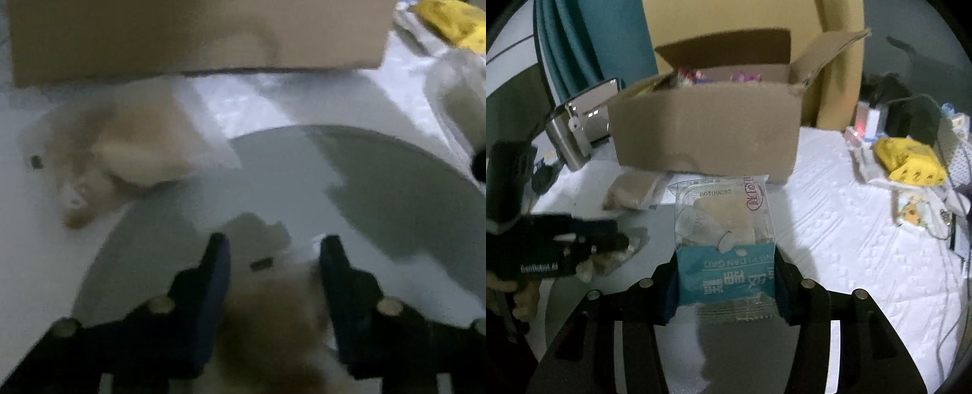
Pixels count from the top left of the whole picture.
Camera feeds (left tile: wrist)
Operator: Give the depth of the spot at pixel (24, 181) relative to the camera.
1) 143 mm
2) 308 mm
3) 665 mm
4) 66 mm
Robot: 1
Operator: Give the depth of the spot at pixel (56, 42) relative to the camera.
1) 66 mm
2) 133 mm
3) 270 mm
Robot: 2
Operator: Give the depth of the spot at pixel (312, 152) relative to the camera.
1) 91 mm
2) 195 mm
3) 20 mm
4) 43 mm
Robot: 2
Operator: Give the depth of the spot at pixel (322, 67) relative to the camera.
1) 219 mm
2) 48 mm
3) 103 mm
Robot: 1
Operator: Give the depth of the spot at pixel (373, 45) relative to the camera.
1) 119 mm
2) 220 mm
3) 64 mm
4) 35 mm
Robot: 2
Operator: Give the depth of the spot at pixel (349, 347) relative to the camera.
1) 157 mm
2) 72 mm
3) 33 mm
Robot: 2
